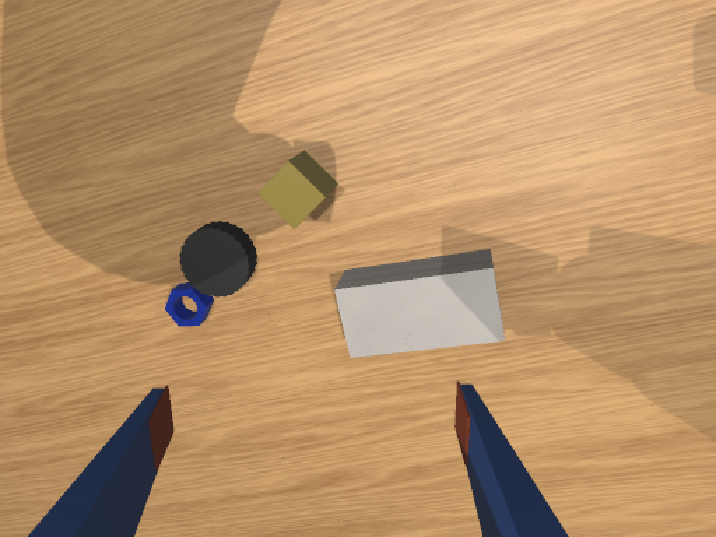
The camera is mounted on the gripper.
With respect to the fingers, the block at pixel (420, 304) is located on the right.
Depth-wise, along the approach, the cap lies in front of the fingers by 31cm.
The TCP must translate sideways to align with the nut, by 13cm to the left.
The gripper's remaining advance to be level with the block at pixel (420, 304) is 26cm.
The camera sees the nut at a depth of 51cm.
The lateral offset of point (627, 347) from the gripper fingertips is 22cm to the right.
